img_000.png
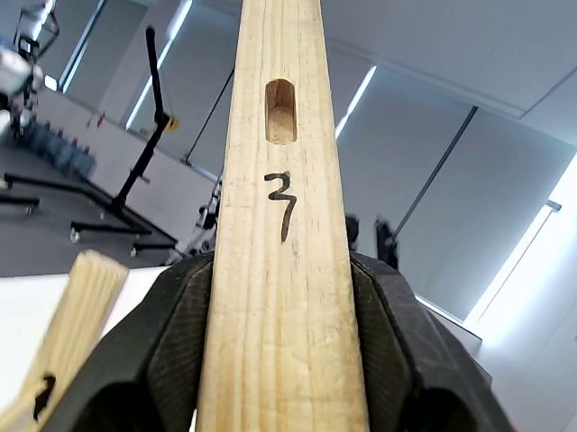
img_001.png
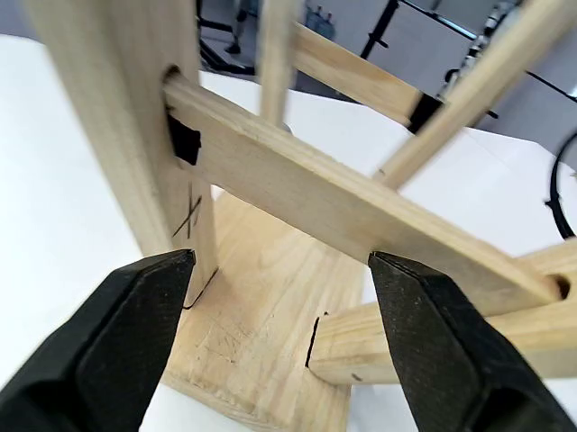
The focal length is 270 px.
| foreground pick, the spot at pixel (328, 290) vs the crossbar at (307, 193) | The crossbar at (307, 193) |
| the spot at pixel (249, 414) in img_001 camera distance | 150 millimeters |
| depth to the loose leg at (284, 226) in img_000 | 79 millimeters |
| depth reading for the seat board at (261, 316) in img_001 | 187 millimeters |
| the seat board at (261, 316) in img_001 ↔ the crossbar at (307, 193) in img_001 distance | 123 millimeters |
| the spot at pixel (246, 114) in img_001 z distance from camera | 79 millimeters |
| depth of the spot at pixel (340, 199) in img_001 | 85 millimeters |
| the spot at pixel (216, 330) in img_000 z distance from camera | 69 millimeters |
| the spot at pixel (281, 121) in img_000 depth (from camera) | 100 millimeters |
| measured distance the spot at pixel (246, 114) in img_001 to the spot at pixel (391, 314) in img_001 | 72 millimeters |
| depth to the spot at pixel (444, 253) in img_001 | 87 millimeters |
